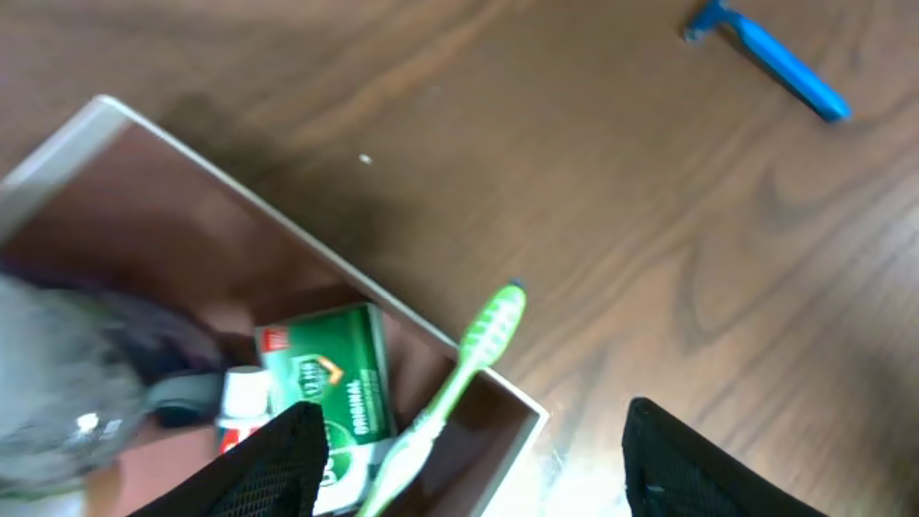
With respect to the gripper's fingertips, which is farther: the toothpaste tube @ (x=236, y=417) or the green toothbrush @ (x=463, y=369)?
the toothpaste tube
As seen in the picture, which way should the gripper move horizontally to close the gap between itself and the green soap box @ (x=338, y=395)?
left
